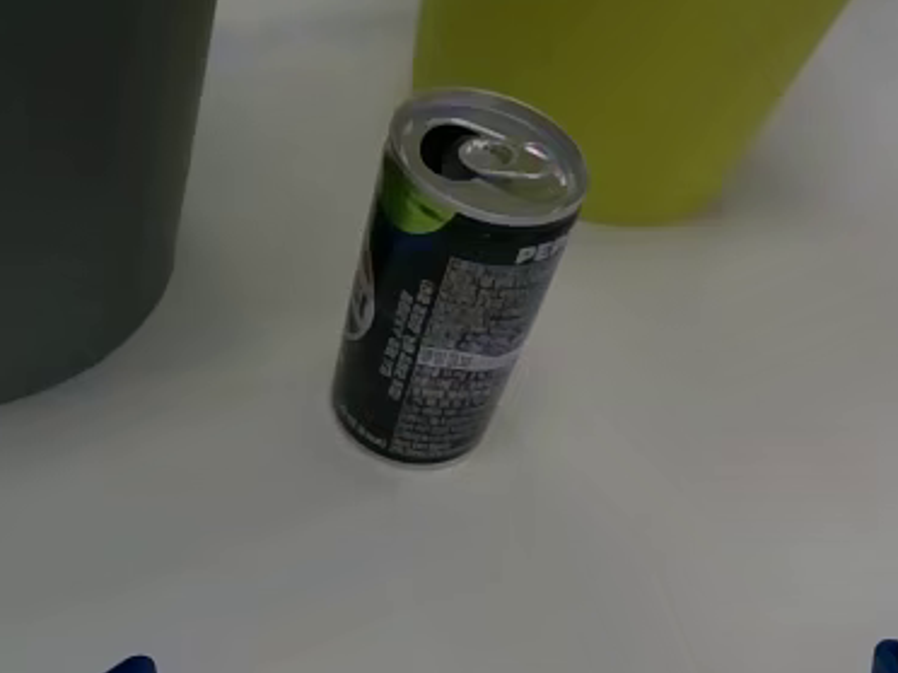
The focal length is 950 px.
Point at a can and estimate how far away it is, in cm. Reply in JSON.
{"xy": [467, 225], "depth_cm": 22.6}
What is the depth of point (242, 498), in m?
0.276
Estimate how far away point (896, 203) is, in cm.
49.9
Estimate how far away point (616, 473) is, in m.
0.324
